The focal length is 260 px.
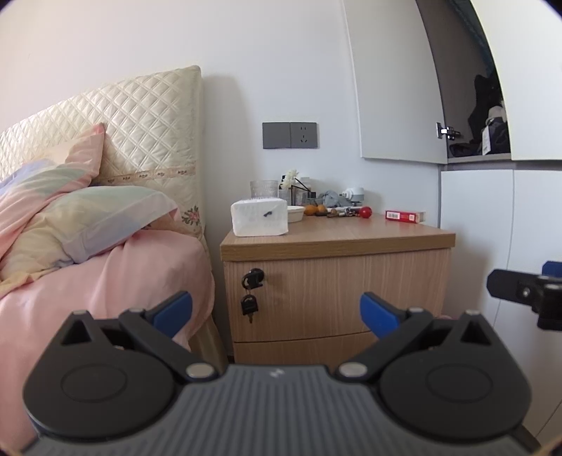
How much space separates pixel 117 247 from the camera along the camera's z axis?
1.247 feet

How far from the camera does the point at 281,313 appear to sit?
0.39m

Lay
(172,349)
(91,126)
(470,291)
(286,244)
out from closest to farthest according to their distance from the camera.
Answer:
(172,349) → (286,244) → (91,126) → (470,291)

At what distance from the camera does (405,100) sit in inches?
29.08

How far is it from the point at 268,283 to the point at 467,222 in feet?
2.29

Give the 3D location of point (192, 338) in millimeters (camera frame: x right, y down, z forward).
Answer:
(-163, 197, 439)

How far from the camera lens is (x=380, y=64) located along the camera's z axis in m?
0.71

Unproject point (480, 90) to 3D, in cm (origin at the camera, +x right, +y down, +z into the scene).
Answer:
(80.9, -57.7, 68.3)

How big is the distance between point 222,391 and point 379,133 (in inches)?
34.25

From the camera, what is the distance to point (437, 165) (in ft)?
2.65

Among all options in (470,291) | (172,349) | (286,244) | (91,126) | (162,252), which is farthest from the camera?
(470,291)

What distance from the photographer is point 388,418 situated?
4.1 centimetres

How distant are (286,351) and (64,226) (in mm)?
415

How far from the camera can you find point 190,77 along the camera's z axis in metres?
0.64

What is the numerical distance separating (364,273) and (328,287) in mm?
61

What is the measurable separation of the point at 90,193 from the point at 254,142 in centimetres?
51.7

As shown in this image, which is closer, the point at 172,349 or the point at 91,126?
the point at 172,349

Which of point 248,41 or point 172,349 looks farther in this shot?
point 248,41

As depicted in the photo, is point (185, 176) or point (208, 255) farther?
point (208, 255)

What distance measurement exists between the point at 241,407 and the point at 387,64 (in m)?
0.99

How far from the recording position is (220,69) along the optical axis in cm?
71.7

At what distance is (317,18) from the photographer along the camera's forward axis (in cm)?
69.1

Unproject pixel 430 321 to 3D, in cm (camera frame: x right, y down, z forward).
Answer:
(5.6, 3.2, 8.0)
